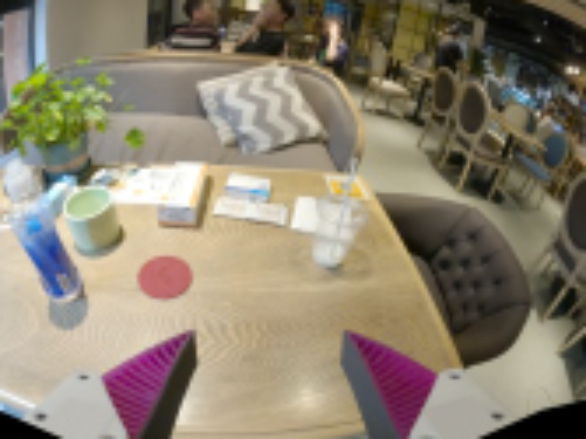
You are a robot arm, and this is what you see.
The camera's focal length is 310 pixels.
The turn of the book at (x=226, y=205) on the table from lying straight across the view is 0°.
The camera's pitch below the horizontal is 38°.
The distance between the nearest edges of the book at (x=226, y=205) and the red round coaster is 0.139 metres.
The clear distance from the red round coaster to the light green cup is 0.079 metres.
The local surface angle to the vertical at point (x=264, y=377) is 90°.
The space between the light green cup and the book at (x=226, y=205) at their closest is 0.193 metres.
